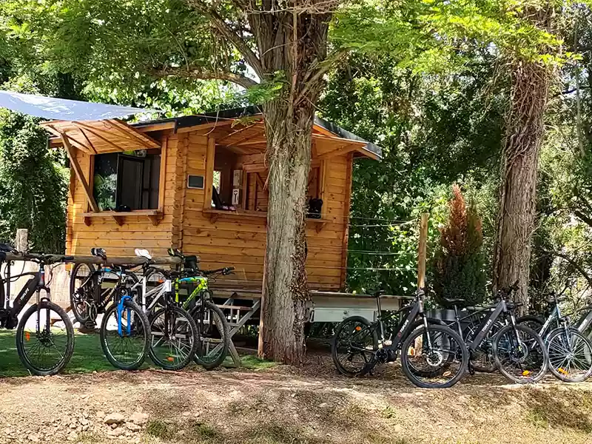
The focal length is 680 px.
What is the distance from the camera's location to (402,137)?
52.4 ft

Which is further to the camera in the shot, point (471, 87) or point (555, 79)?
point (471, 87)

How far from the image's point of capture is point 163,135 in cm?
989

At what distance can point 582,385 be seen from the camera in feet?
23.8

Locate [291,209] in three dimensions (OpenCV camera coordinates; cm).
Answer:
(-5, -14, 778)

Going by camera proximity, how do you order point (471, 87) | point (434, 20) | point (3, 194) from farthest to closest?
point (3, 194) → point (471, 87) → point (434, 20)

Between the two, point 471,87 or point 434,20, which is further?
point 471,87

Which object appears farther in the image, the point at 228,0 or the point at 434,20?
the point at 228,0

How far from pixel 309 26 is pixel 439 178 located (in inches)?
324

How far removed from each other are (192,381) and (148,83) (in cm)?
419

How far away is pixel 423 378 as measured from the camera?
7.04 meters

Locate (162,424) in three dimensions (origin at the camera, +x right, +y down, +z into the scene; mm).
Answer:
(-975, 1478, 4938)

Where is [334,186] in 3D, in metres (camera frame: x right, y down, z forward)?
(0.62, -0.57, 10.95)

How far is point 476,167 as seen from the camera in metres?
14.8

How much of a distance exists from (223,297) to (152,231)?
5.58 ft

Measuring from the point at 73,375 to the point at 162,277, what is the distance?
306 cm

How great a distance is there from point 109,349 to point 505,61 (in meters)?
6.17

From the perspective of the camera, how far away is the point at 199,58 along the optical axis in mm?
8477

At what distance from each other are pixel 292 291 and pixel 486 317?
2157 mm

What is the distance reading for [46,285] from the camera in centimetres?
618

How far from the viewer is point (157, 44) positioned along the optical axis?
7773mm

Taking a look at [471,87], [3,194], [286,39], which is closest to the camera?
[286,39]

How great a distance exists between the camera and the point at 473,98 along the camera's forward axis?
1426 cm
